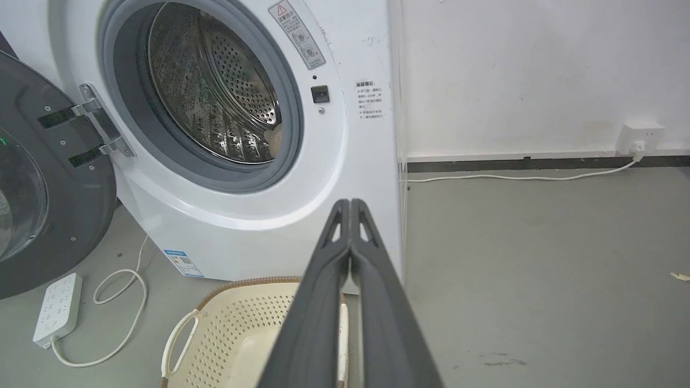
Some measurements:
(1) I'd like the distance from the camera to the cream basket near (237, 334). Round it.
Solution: Approximately 23 in
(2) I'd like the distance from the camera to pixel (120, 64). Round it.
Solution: Approximately 16 in
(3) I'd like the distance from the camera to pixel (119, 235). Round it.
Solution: Approximately 40 in
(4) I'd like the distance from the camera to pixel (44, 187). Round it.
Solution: Approximately 17 in
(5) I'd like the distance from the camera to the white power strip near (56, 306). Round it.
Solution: Approximately 29 in
